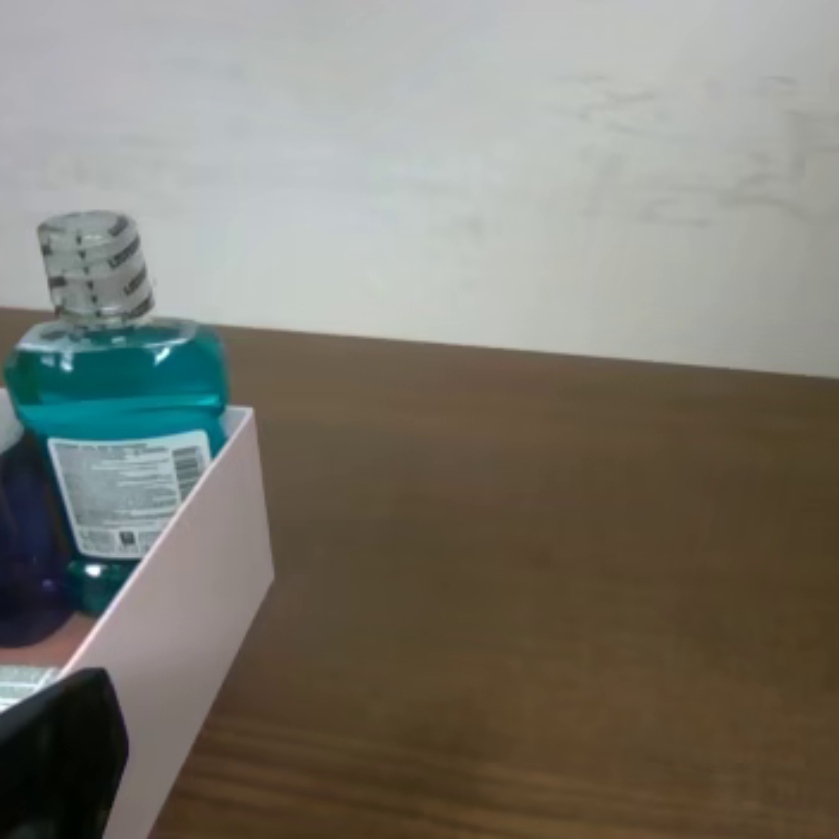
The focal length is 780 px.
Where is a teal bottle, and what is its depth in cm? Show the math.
Pixel: (115, 377)
Edges: (30, 429), (226, 370)
Size in pixels = sqrt((226 - 30)^2 + (429 - 370)^2) = 205 px
Actual size ≈ 7.5 cm
Depth = focal length * actual size / size in pixels = 780 * 7.5 / 205 = 28.5 cm
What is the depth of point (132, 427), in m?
0.291
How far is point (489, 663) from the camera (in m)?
0.334
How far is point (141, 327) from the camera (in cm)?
28.3
